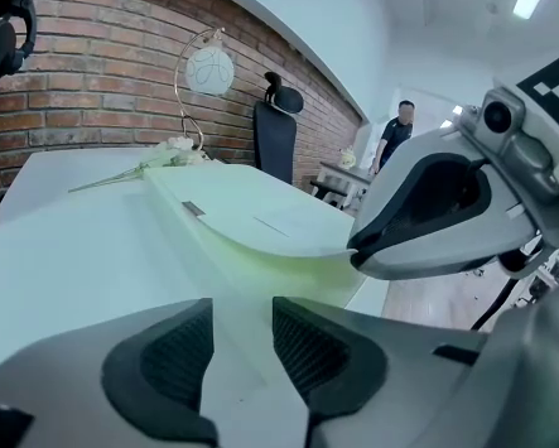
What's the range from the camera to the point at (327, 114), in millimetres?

~1623 mm

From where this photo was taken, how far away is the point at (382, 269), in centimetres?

~9.3 cm

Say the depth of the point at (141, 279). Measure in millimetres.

~154 mm

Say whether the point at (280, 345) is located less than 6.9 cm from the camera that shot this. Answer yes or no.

No

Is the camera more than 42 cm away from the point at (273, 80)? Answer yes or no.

Yes

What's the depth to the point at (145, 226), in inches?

~8.6 in

